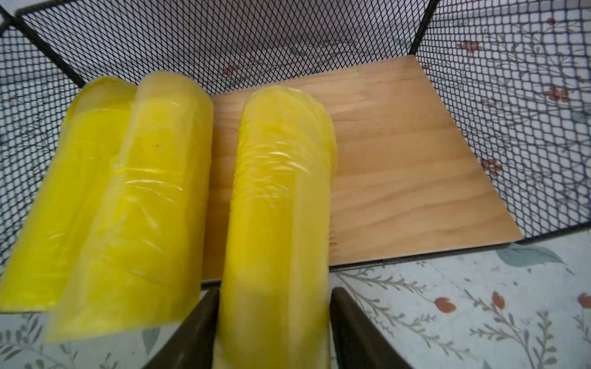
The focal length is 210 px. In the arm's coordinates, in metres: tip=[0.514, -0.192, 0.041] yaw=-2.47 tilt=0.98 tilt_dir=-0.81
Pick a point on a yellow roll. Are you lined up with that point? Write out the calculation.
Yellow roll: at (281, 191)
Going straight down, the gripper lands at: (281, 299)
Offset right in the image ≈ 0.004 m
Offset up in the image ≈ 0.037 m
Image right, in the arm's axes = (cos(yaw), sin(yaw)) = (cos(-2.47), sin(-2.47)) = (-0.783, -0.622)
Image up, in the arm's axes = (-sin(yaw), cos(yaw)) = (0.622, -0.783)
Move = offset right × image right + offset up × image up = 0.004 × (-0.783, -0.622) + 0.037 × (0.622, -0.783) = (0.020, -0.031) m
Goal = tip + move = (0.514, -0.192) + (0.020, -0.031) = (0.534, -0.223) m
Distance to move = √(0.020² + (-0.031)²) = 0.037 m
Lined up (within 0.02 m)? 0.037 ≥ 0.02, so no
